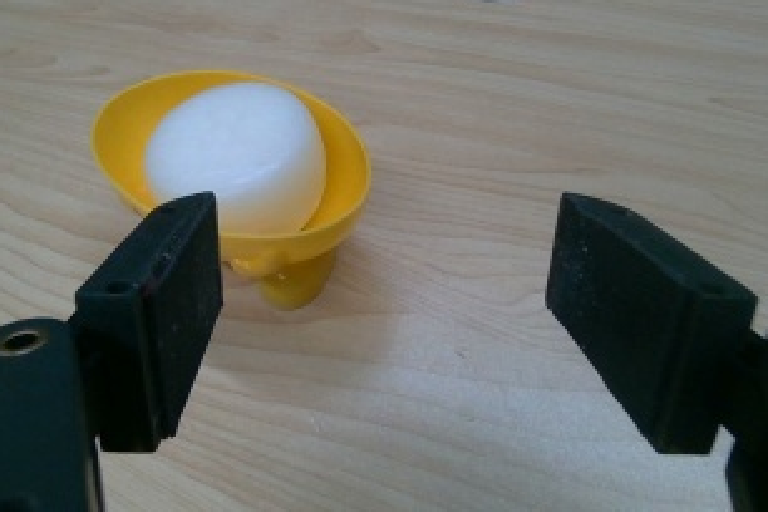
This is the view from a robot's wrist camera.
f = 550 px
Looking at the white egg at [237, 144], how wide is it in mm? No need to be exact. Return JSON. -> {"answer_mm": 65}
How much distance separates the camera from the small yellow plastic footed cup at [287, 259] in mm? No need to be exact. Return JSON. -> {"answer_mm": 186}
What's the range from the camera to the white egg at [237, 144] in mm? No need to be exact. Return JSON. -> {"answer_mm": 193}
